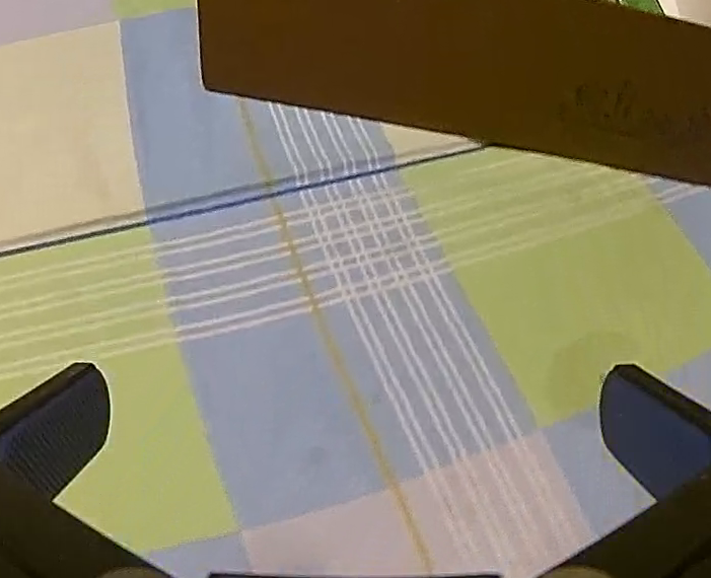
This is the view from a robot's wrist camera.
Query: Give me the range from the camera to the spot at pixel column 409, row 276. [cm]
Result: ~39.5 centimetres
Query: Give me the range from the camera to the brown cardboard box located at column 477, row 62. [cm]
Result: ~39.6 centimetres
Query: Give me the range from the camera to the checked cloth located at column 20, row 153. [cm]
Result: ~40.8 centimetres
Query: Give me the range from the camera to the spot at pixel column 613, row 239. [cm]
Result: ~42.0 centimetres
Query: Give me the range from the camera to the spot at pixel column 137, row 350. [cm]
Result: ~35.5 centimetres
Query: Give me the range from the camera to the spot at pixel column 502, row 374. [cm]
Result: ~36.6 centimetres
